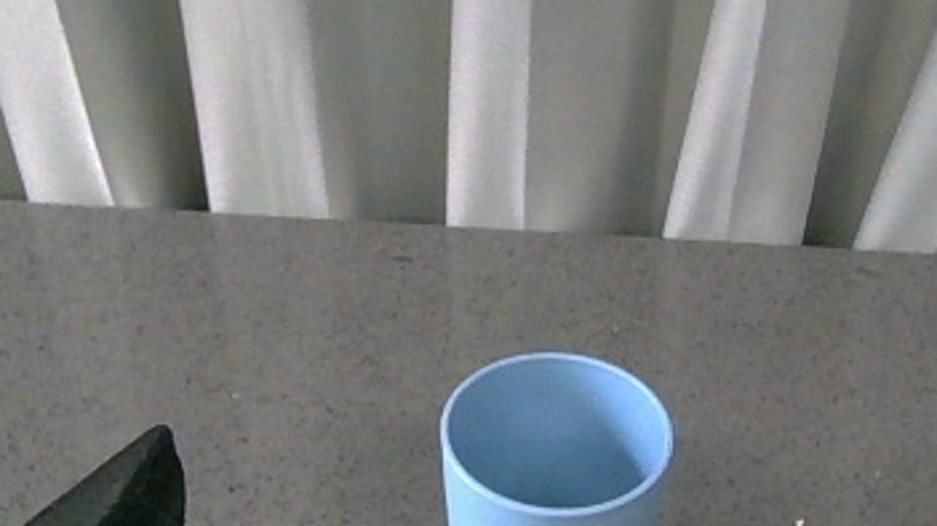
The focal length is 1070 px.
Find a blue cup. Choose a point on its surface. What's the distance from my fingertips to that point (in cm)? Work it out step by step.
Where the fingertips would meet: pixel (609, 467), depth ≈ 10.2 cm
Blue cup: pixel (556, 441), depth ≈ 40.9 cm
Forward = object depth − fingertip depth = 40.9 − 10.2 = 30.7 cm
Right of the fingertips ≈ 0.7 cm
Down from the fingertips ≈ 5.5 cm
Total distance = √(forward² + right² + down²) = √(30.7² + 0.7² + 5.5²) = 31.2 cm
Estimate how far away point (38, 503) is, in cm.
46.5
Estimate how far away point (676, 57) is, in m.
0.618
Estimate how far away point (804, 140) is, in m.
0.611
